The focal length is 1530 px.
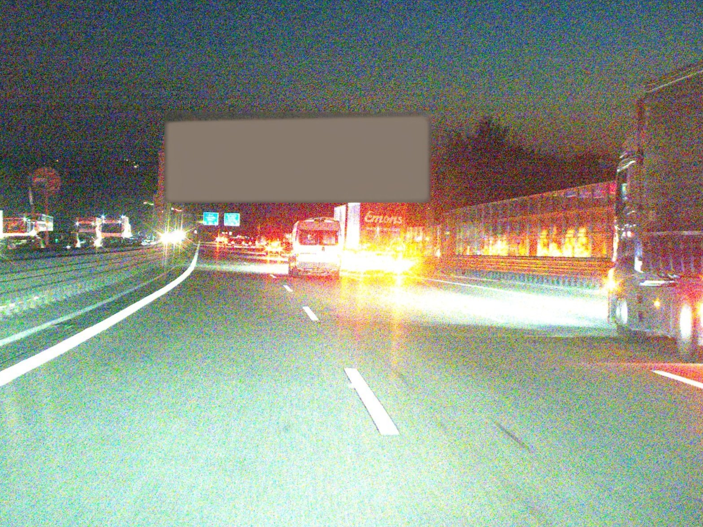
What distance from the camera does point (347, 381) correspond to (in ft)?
55.2

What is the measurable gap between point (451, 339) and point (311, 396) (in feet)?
30.2

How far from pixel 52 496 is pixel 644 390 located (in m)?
8.50

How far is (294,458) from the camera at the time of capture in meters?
10.7

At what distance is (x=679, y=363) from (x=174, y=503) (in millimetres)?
12293

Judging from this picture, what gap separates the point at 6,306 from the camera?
25.0m

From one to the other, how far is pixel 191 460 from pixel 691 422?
488cm

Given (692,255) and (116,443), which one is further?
(692,255)

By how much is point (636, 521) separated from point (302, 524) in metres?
1.85

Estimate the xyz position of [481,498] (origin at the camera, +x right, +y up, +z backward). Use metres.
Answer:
(0.78, -1.40, -9.20)

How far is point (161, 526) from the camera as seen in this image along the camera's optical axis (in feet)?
26.8

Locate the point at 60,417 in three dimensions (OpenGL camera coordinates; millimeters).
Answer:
(-2512, -1316, -13191)

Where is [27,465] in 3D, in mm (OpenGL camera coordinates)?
(-2176, -1350, -10275)

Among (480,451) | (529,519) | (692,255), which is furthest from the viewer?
(692,255)

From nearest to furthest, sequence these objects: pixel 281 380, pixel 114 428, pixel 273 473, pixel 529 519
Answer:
pixel 529 519
pixel 273 473
pixel 114 428
pixel 281 380

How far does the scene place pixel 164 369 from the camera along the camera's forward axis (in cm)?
1808

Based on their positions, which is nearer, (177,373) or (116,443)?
(116,443)

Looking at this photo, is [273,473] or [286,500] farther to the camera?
[273,473]

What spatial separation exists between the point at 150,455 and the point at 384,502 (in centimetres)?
243

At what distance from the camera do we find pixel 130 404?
46.5 ft

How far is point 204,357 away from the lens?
19.9m

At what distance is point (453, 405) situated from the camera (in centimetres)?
1444

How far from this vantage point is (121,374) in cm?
1711
